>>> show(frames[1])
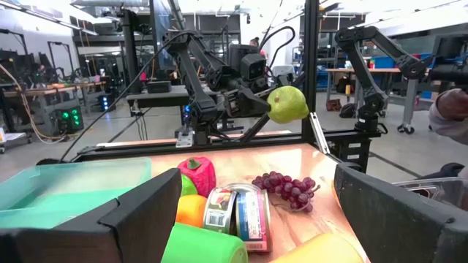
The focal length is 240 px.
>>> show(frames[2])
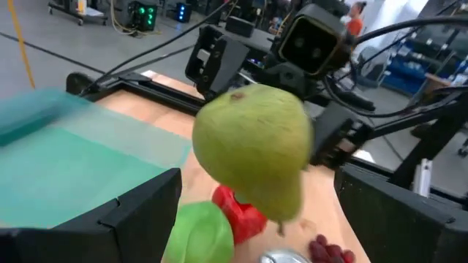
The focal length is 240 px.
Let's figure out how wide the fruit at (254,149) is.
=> 7.0 cm
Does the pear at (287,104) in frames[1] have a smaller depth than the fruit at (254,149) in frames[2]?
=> No
